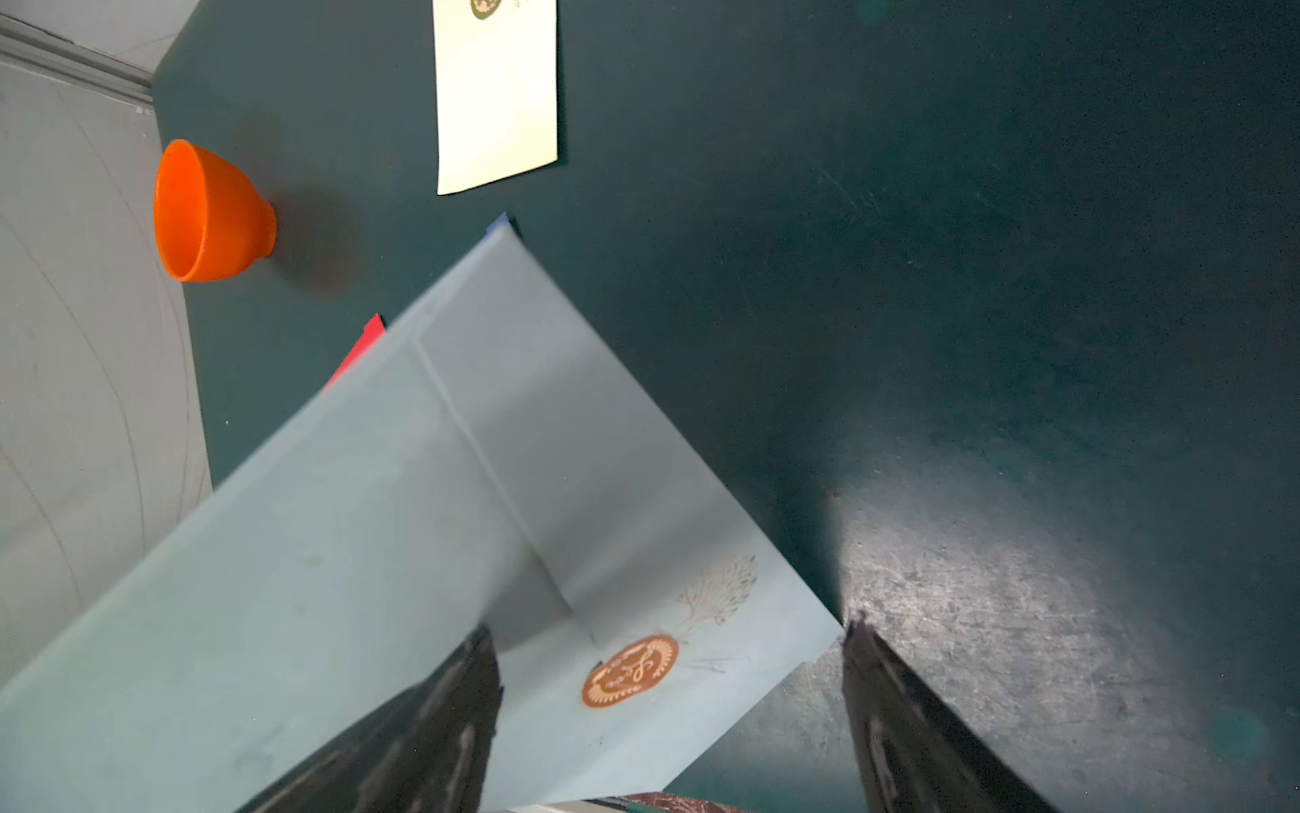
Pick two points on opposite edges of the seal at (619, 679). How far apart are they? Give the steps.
Real size ~ 3.2 cm
Edge pixels: (584, 703), (677, 643)
Size in pixels = sqrt((677 - 584)**2 + (703 - 643)**2) = 111 px
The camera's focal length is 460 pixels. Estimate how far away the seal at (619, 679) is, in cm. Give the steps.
Distance from the camera = focal length * real size / size in pixels = 460 * 3.2 / 111 = 13.3 cm
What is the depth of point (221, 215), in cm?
38.0
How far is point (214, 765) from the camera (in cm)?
7.4
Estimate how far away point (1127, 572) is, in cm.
16.3
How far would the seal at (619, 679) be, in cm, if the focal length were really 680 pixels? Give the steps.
Distance from the camera = focal length * real size / size in pixels = 680 * 3.2 / 111 = 19.6 cm
